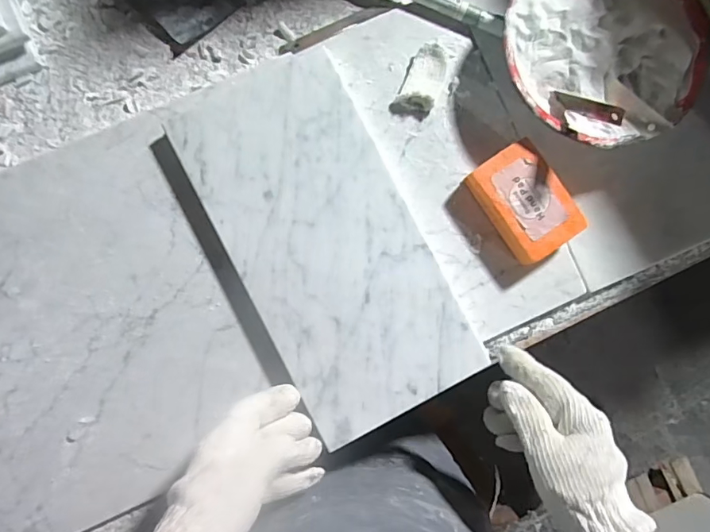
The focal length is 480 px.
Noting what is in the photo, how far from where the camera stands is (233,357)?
412 mm

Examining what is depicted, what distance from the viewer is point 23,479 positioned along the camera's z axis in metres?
0.399

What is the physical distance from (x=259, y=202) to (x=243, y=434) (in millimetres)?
182

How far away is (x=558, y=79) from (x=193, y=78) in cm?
31.8

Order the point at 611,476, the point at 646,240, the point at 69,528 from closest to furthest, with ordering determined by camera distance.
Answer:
1. the point at 611,476
2. the point at 69,528
3. the point at 646,240

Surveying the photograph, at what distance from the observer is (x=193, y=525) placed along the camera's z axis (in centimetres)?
28.6

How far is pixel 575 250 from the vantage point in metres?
0.436

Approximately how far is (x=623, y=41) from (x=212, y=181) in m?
0.358

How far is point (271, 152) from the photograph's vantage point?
40.6 centimetres

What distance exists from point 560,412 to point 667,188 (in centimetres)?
24.6

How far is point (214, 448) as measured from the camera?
32.8 cm

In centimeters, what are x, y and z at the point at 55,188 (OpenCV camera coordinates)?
(-25.6, -6.6, 41.4)

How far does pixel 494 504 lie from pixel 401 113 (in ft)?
1.616

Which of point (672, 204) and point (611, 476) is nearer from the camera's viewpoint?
point (611, 476)

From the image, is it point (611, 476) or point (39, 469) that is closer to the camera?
point (611, 476)

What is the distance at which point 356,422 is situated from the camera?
0.396 m

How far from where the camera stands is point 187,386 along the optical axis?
0.408 metres

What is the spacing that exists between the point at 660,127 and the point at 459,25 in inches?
7.63

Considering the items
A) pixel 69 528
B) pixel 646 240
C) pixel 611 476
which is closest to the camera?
pixel 611 476

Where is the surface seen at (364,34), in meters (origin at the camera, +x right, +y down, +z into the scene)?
(0.009, -0.209, 0.437)

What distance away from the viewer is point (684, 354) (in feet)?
4.211

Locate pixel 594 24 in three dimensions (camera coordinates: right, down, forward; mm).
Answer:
(196, -198, 396)
